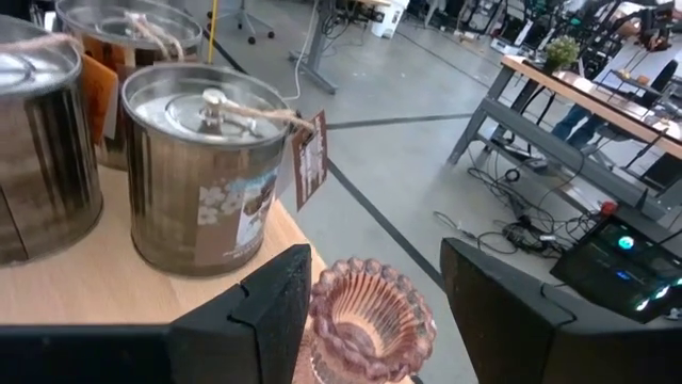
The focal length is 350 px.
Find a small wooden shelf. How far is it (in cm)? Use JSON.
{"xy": [96, 271], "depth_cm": 17.5}
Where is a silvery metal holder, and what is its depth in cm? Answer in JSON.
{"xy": [203, 170], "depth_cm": 14.5}
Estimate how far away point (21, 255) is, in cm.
16.5
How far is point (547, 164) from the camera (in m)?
2.513
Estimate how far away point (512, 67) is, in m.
2.247
